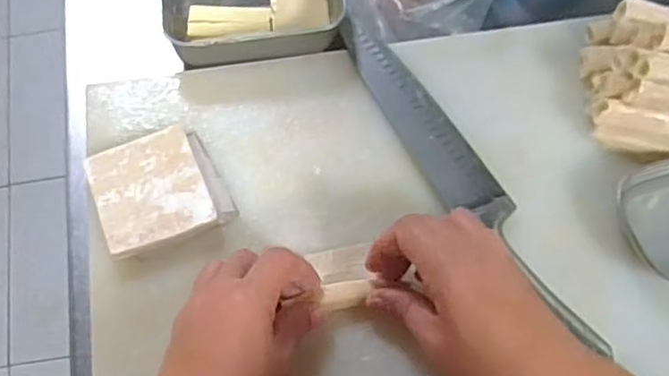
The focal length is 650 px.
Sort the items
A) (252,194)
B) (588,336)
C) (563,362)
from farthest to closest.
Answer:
(252,194)
(588,336)
(563,362)

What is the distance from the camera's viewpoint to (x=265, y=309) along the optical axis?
34.2 centimetres

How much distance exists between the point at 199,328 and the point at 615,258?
279 millimetres

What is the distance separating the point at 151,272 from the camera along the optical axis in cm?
41.7

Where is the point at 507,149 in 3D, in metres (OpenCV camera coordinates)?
(0.116, -0.025, 0.474)

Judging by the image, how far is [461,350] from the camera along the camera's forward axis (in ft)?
1.128

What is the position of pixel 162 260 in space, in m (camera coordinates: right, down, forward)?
(-0.115, 0.048, 0.419)

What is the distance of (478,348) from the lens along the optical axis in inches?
13.33

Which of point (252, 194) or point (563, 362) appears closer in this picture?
point (563, 362)

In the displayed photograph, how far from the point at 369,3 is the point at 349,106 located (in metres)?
0.119

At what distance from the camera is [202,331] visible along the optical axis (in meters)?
0.333

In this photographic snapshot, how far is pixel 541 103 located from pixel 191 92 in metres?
0.251

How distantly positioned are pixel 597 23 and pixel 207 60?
289 mm

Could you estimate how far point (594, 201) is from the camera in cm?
46.4

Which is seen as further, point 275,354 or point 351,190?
point 351,190

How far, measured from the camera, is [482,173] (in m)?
0.462

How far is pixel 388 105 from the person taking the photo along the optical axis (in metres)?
0.482

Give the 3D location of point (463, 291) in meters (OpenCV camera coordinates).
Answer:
(0.065, 0.054, 0.348)

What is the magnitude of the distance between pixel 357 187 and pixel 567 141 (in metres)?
0.148

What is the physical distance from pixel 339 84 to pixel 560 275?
19.9 cm

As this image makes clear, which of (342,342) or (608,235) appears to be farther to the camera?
(608,235)

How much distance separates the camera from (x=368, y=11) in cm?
55.2

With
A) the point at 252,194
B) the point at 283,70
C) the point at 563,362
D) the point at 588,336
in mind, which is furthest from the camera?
the point at 283,70
